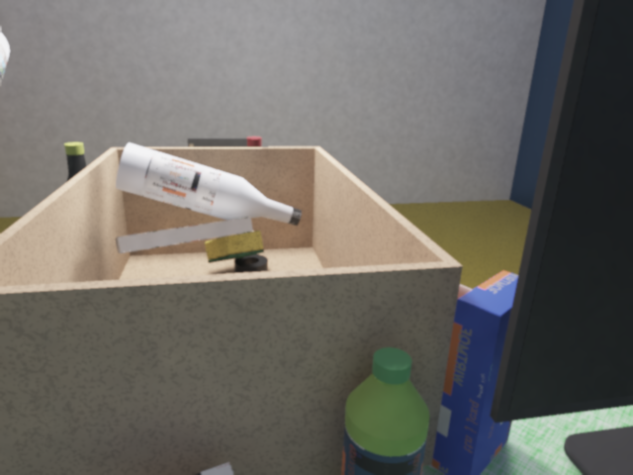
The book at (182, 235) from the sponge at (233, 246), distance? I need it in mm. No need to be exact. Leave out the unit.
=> 129
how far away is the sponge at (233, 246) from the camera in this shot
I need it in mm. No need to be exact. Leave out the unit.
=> 770
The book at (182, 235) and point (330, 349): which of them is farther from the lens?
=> book at (182, 235)
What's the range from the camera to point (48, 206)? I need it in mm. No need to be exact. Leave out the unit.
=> 511
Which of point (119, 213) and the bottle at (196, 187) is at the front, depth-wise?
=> bottle at (196, 187)
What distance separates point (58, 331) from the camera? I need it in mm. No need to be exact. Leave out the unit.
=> 335
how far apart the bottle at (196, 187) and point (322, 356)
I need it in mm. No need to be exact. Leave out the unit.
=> 430
